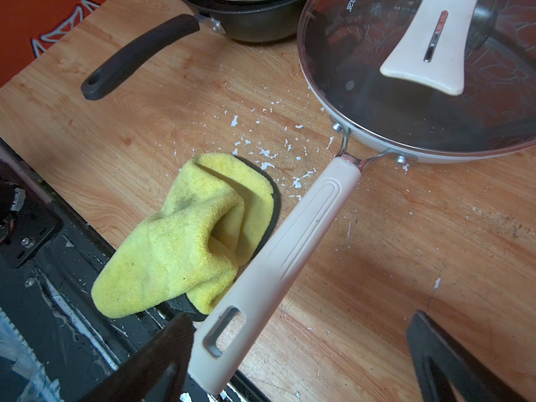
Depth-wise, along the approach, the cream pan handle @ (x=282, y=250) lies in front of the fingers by 6.1 centimetres.
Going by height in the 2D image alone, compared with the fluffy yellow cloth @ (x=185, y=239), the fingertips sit lower.
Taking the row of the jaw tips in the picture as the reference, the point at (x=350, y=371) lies below it.
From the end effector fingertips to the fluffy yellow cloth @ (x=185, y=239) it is 16.6 centimetres.
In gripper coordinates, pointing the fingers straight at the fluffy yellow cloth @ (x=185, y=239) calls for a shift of 11.4 centimetres to the left and 4.4 centimetres down.
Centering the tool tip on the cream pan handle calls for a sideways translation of 1.4 centimetres to the left.
